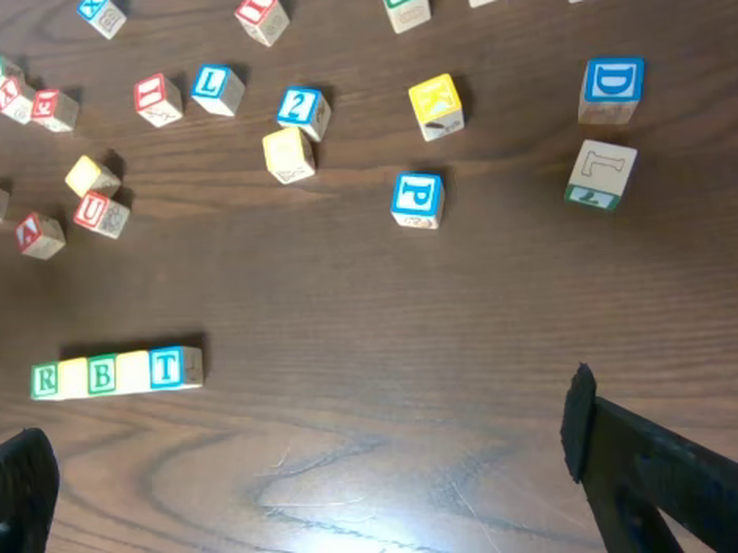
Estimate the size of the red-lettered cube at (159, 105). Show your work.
Real size ≈ 4.1 cm
Edge pixels: (146, 79), (168, 122)
Apparent size = √((168 - 146)² + (122 - 79)²) = 48 px
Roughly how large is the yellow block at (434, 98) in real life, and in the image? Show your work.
Real size ≈ 2.9 cm
Edge pixels: (414, 106), (455, 91)
Apparent size = √((455 - 414)² + (106 - 91)²) = 44 px
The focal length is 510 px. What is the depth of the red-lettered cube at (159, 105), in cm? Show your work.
Depth = focal length × real size / apparent size = 510 × 4.1 / 48 = 43.6 cm
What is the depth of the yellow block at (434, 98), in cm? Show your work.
Depth = focal length × real size / apparent size = 510 × 2.9 / 44 = 33.6 cm
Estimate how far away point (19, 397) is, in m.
0.47
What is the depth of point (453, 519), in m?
0.32
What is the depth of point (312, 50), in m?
0.43
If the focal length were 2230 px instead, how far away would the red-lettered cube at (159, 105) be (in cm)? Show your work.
Depth = focal length × real size / apparent size = 2230 × 4.1 / 48 = 190.5 cm
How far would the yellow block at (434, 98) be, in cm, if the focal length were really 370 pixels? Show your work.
Depth = focal length × real size / apparent size = 370 × 2.9 / 44 = 24.4 cm
